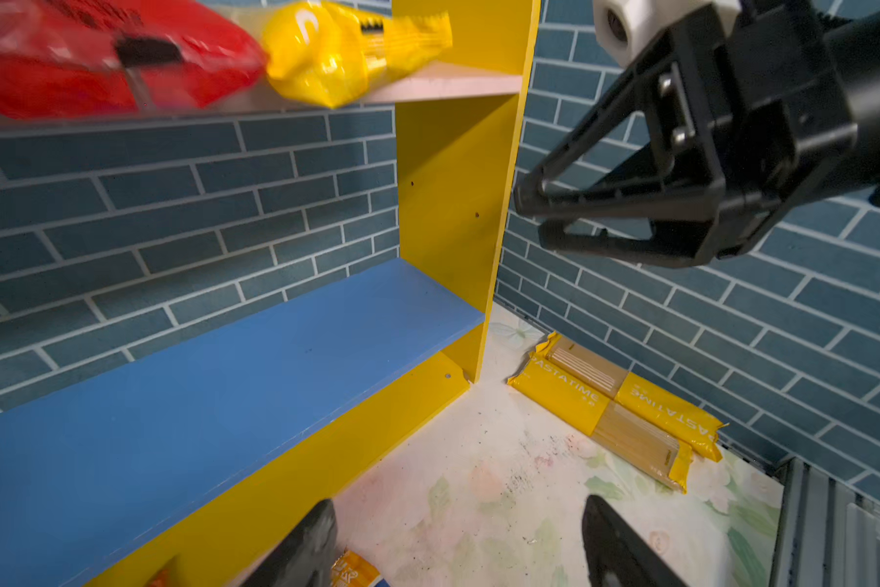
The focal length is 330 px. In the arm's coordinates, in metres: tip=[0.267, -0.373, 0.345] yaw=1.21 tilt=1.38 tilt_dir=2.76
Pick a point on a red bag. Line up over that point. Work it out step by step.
Red bag: pixel (89, 56)
Going straight down, the gripper lands: below the image
Error right in the image: about -0.120 m
Error up in the image: about 0.085 m
Image right, in the arm's axes = (cos(yaw), sin(yaw)) = (cos(1.21), sin(1.21)) = (0.353, 0.936)
Image up, in the arm's axes = (-sin(yaw), cos(yaw)) = (-0.936, 0.353)
Move = error right * image right + error up * image up = -0.120 * (0.353, 0.936) + 0.085 * (-0.936, 0.353) = (-0.122, -0.082) m
Target = tip + move = (0.267, -0.373) + (-0.122, -0.082) = (0.145, -0.455) m
Distance to move = sqrt((-0.122)^2 + (-0.082)^2) = 0.147 m
Lined up before moving (within 0.02 m)? 0.147 >= 0.02, so no
